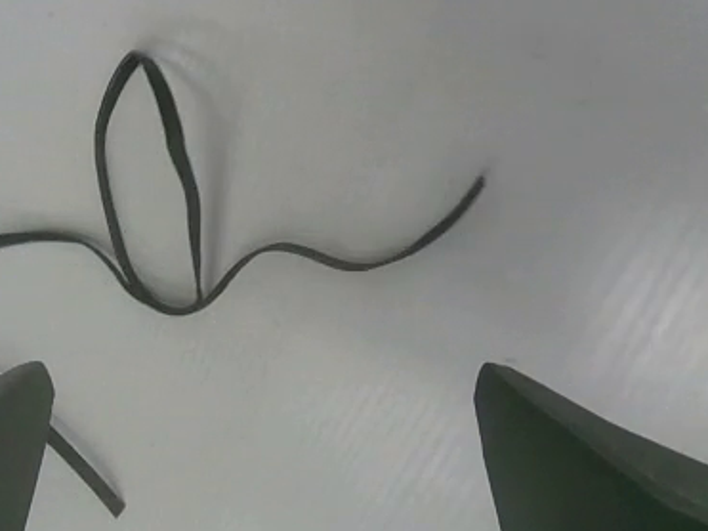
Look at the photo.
Give me the depth of point 239,63. Give it in millimeters. A rough figure will do. Just the number.
311

Give me the depth of point 602,96. Give it in millimeters. A rough figure will do. Just the number.
281

Give me the depth of point 462,260. Give it in millimeters. A rough figure will do. Just the number.
299

Give me the depth of point 592,52. Give it in millimeters. A rough figure will do. Just the number.
280

Give me the depth of point 260,281. Give it in millimeters. A rough figure will do. Just the number.
321

Give me the depth of point 418,423. Give it in millimeters. A rough figure will do. Just the number.
312

